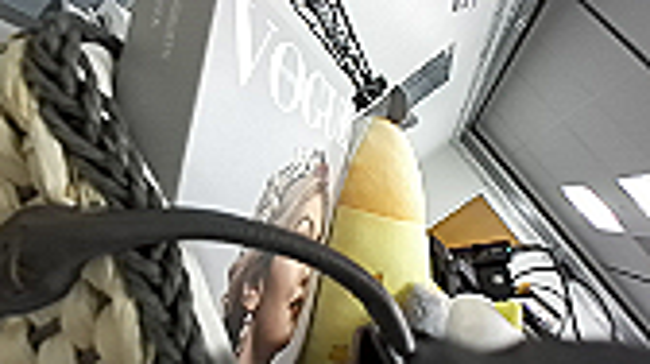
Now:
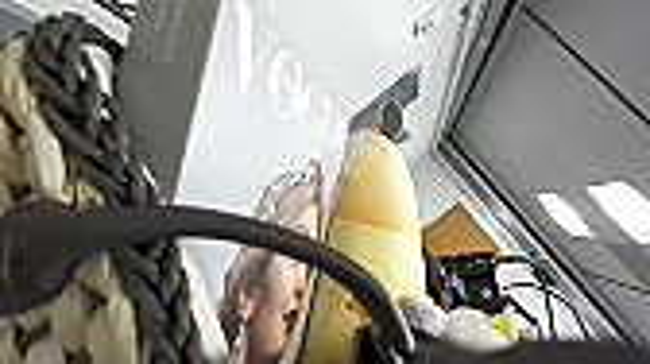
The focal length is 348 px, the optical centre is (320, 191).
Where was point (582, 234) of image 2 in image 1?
[611, 229]
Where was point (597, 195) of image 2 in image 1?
[629, 188]
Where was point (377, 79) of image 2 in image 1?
[406, 60]
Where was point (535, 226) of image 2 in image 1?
[559, 220]
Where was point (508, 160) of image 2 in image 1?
[535, 151]
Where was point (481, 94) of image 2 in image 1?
[511, 81]
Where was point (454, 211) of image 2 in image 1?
[474, 203]
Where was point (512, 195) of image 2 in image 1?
[536, 187]
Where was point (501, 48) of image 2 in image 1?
[536, 31]
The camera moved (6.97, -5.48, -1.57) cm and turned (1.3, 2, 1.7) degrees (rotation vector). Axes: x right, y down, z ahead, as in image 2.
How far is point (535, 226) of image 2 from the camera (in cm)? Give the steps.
Match in image 1: (559, 220)
Lens distortion: small
With the camera's turn undone = (559, 220) rotated by (-1.3, -2, -1.7) degrees = (543, 220)
Shift in x = 543 − 535 = 8 px, too small to triangulate
Estimated depth ≈ 348.9 cm
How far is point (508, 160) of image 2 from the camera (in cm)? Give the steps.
Match in image 1: (535, 151)
Lens distortion: small
With the camera's turn undone = (535, 151) rotated by (-1.3, -2, -1.7) degrees = (517, 154)
Shift in x = 517 − 508 = 9 px, too small to triangulate
Estimated depth ≈ 302.7 cm
